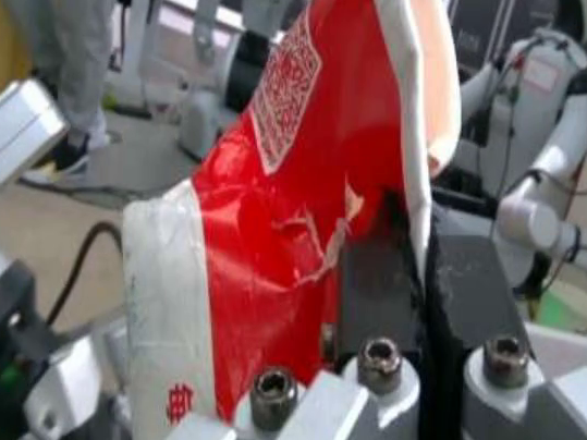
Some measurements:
(1) Let me know the depth of the spot at (180,149). Give it in m. Roughly is fine.
Solution: 2.6 m
(2) What is the depth value of the spot at (488,106), in m? Roughly is fine.
Solution: 1.5 m
(3) Please tell me the depth of the spot at (576,45) as seen from the camera. Give it in m. Roughly is fine.
Solution: 1.4 m
